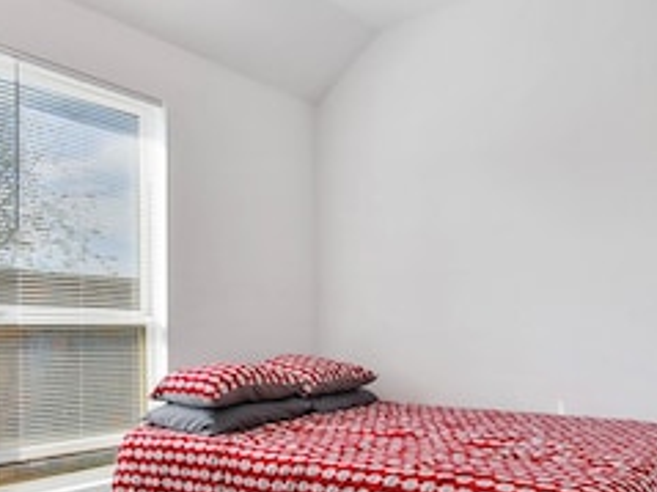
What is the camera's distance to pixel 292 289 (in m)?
3.87

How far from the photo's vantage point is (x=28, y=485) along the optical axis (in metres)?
2.62

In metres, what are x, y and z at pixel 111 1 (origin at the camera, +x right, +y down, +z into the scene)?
(-0.91, -1.00, 2.98)

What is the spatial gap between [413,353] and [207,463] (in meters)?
1.50

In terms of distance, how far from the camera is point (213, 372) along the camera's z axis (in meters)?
2.75

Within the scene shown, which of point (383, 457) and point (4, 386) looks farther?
point (4, 386)

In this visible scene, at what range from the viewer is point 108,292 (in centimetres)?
300

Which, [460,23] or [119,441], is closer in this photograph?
[119,441]

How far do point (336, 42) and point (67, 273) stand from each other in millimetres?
1927

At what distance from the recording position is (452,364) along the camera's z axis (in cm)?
343

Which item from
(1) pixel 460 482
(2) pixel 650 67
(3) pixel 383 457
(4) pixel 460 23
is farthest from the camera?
(4) pixel 460 23

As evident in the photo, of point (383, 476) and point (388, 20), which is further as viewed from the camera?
point (388, 20)

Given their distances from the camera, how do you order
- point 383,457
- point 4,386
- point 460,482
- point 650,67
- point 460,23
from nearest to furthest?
point 460,482
point 383,457
point 4,386
point 650,67
point 460,23

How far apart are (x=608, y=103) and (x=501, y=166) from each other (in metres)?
0.54

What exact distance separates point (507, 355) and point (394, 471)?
1.47 metres

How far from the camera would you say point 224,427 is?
8.43 ft

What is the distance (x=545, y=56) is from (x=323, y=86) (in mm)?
1285

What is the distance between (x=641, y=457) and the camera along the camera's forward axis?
83.2 inches

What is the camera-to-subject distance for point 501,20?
136 inches

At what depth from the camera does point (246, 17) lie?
11.1 feet

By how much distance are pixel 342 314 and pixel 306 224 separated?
1.87 feet

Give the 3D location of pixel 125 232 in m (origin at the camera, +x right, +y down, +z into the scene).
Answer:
(-0.92, -0.04, 3.10)

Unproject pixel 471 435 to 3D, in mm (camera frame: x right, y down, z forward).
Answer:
(533, 723, 2503)
